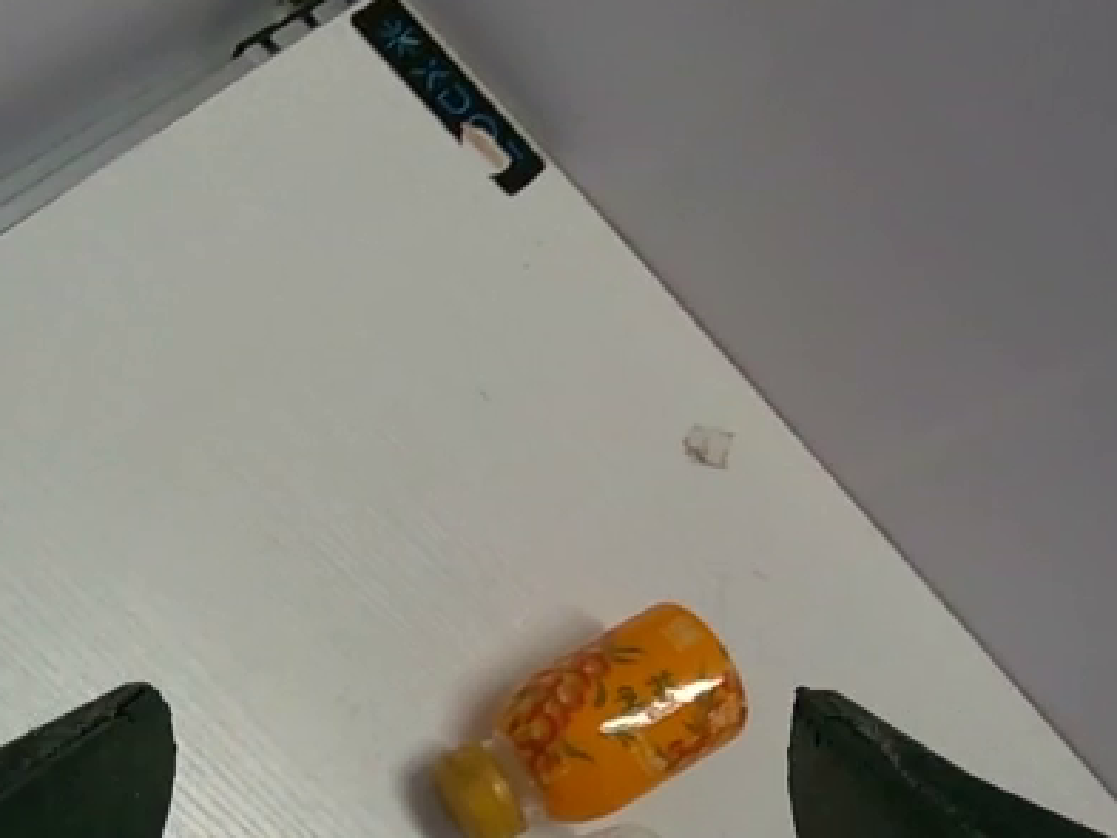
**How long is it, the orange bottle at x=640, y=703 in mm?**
That's around 119 mm.

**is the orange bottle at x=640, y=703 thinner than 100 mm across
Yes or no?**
yes

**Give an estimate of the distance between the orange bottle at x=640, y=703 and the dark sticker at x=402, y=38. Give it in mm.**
Roughly 336 mm in a straight line.

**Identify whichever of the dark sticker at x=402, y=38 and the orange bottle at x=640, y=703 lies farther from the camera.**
My answer is the dark sticker.

